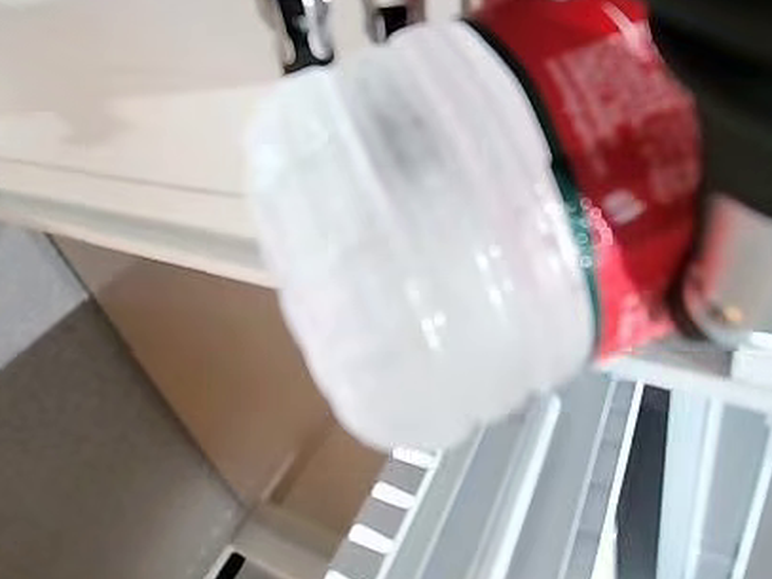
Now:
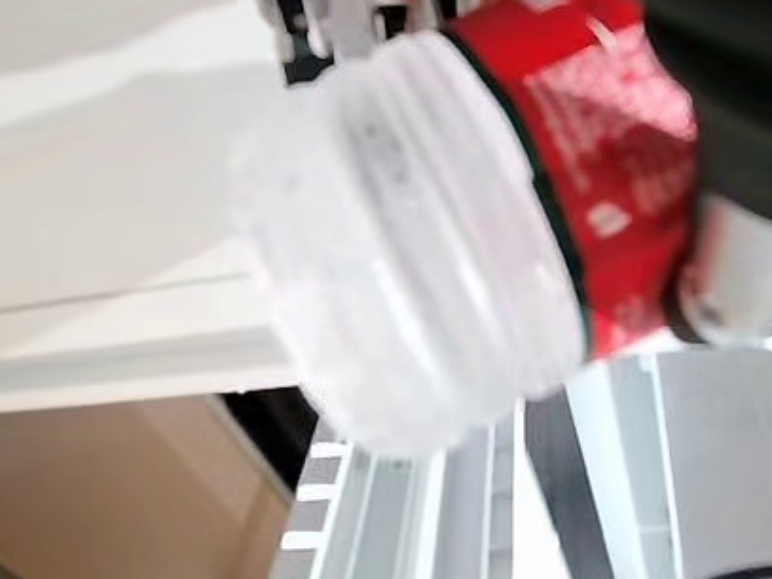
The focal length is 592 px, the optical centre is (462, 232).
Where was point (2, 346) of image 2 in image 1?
[219, 227]
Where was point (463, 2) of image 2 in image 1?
on the gripper
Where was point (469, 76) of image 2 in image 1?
moved
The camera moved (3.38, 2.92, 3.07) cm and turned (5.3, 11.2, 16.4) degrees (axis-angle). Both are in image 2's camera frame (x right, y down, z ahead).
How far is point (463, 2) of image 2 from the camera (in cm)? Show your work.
In image 1: it moves with the camera, so can't triangulate
Depth ≈ 15.8 cm
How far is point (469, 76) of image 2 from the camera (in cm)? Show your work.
In image 1: it moved, so can't triangulate
Depth ≈ 9.3 cm
